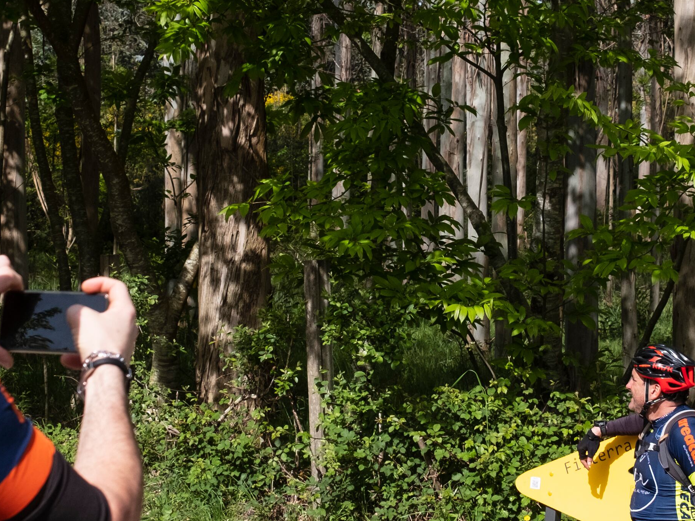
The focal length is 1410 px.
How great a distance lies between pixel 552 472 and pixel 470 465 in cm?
103

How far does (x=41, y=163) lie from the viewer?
57.2 ft

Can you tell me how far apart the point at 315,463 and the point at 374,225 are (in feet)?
5.11

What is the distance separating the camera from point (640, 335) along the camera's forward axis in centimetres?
1255

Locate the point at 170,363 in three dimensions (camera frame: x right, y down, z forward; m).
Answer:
(-1.69, 0.98, 13.52)

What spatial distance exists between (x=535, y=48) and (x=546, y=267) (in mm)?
1458

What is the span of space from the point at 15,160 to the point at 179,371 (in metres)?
5.14

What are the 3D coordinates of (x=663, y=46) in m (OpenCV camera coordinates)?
(4.68, -3.16, 20.77)

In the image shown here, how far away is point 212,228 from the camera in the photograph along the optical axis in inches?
473

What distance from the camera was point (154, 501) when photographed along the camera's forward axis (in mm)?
9799

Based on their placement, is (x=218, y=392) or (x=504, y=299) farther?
(x=218, y=392)

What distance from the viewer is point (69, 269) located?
18.4 m

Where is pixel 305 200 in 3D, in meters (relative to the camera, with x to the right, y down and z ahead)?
(-0.27, -0.38, 9.06)

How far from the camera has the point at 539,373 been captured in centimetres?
893

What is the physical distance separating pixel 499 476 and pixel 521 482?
78 cm

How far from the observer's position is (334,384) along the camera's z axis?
891cm

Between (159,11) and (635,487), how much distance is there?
4.30 meters

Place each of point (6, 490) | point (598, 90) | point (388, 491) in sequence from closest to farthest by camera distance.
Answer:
point (6, 490) < point (388, 491) < point (598, 90)

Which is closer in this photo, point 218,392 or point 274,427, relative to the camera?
point 274,427

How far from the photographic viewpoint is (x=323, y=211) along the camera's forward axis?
885 cm

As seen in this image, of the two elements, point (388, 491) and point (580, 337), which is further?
point (580, 337)

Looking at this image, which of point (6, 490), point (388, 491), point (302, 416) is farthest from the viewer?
point (302, 416)

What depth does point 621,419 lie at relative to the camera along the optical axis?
6854 mm
